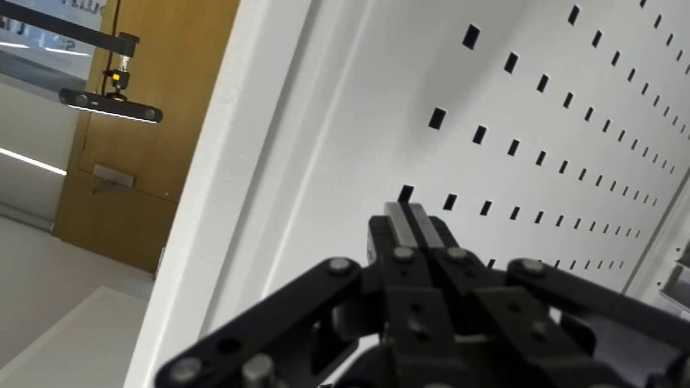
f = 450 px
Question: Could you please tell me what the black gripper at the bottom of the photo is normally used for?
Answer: It is normally used for grasping and holding objects.

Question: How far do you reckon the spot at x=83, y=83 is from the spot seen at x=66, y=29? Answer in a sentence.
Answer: I get 2.77 metres.

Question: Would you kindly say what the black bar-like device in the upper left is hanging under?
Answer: Under a black arm

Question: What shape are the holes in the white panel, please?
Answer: Four-sided, roughly rectangular

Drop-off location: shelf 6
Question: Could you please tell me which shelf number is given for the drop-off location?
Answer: The drop-off location is shelf 6.

